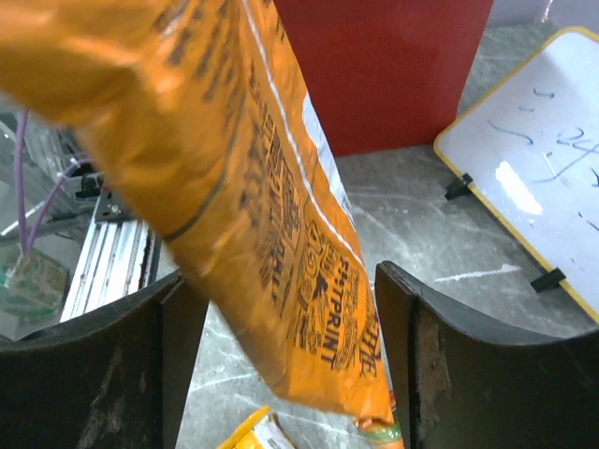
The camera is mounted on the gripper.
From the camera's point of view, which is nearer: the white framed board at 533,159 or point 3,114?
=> The white framed board at 533,159.
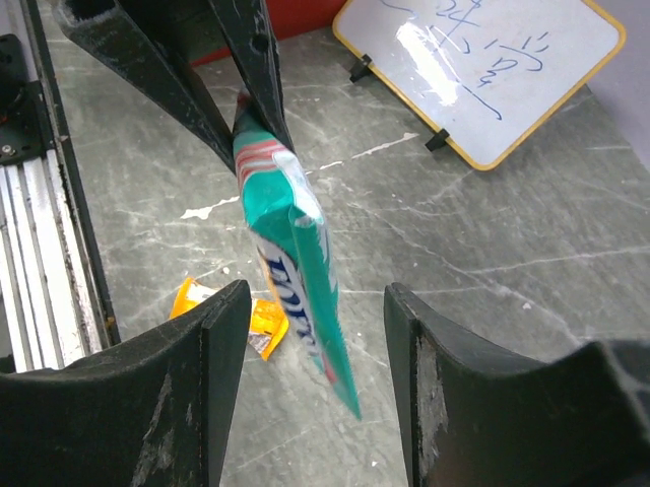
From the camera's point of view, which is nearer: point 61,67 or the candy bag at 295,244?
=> The candy bag at 295,244.
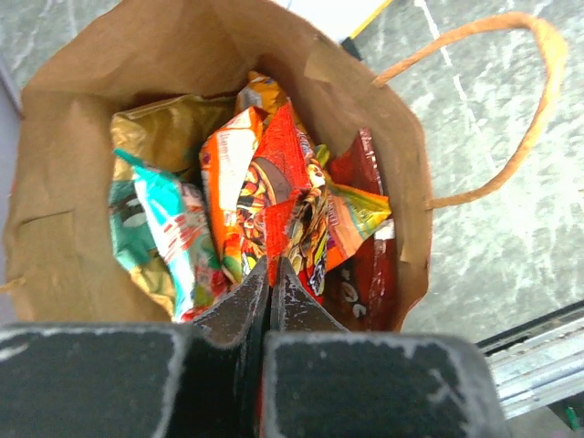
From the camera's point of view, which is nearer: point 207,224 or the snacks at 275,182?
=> The snacks at 275,182.
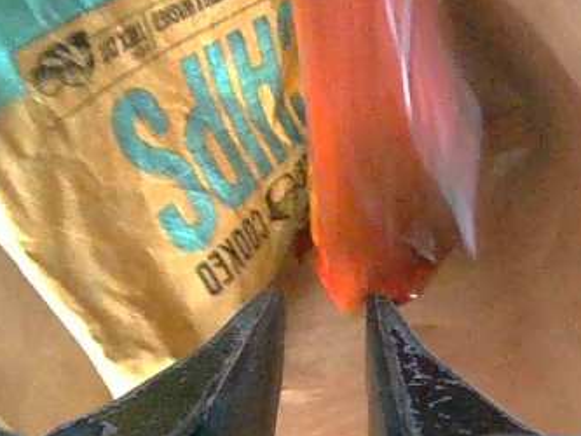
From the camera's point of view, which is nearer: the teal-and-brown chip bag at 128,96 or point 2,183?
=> Point 2,183.
